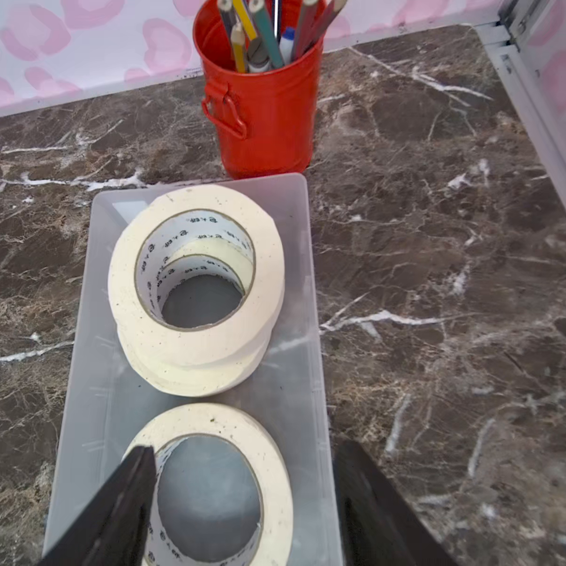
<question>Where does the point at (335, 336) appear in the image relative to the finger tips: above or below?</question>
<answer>Above.</answer>
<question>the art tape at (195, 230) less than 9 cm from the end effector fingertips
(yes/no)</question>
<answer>No.</answer>
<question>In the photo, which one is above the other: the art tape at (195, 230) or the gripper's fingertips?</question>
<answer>The art tape at (195, 230).</answer>
